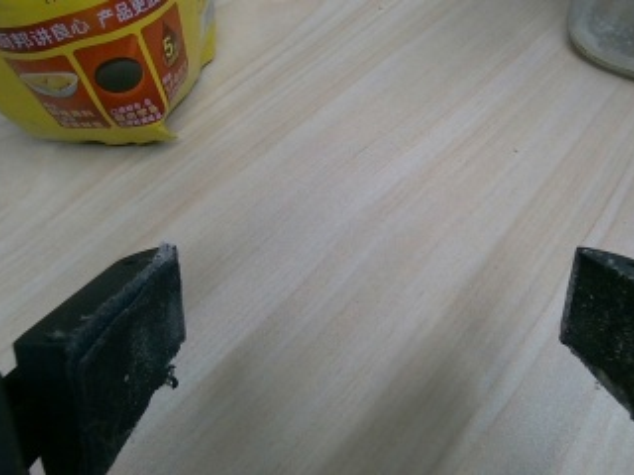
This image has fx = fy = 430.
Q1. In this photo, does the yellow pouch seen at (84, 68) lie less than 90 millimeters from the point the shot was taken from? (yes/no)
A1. No

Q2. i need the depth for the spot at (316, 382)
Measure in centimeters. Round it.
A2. 12 centimeters, roughly.

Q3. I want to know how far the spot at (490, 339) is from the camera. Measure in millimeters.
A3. About 124 millimeters from the camera.

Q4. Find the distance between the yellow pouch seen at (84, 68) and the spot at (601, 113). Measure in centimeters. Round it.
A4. Around 19 centimeters.

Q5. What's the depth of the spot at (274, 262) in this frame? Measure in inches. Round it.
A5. That's 5 inches.

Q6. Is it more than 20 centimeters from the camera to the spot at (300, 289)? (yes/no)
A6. No

